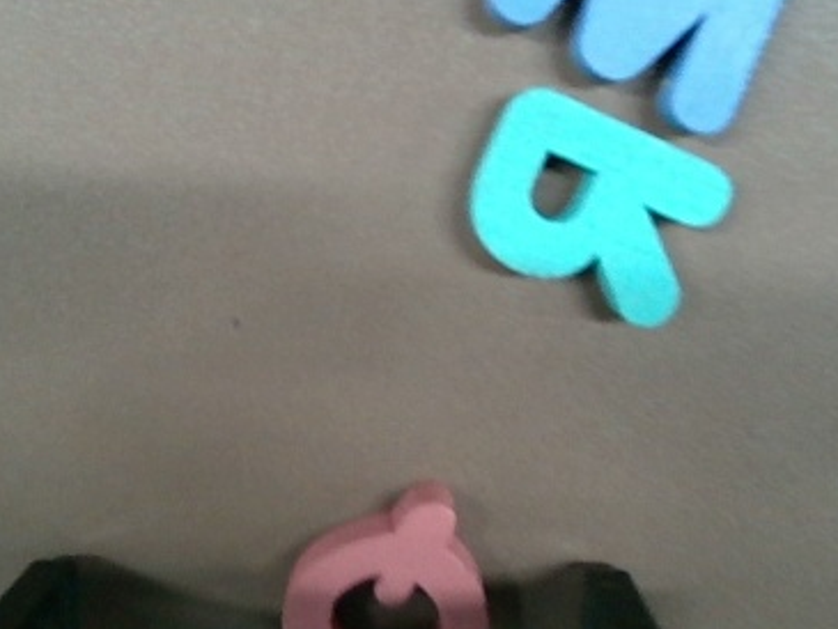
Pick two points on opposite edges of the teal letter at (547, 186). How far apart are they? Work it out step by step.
True span ≈ 2.9 cm
Edges: (480, 155), (662, 241)
Apparent span = √((662 - 480)² + (241 - 155)²) = 201 px
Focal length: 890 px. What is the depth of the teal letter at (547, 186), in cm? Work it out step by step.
Depth = focal length · true span / apparent span = 890 · 2.9 / 201 = 12.8 cm
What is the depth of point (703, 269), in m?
0.134
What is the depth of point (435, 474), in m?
0.141
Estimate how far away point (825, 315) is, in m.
0.136
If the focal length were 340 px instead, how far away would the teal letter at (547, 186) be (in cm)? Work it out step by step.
Depth = focal length · true span / apparent span = 340 · 2.9 / 201 = 4.9 cm
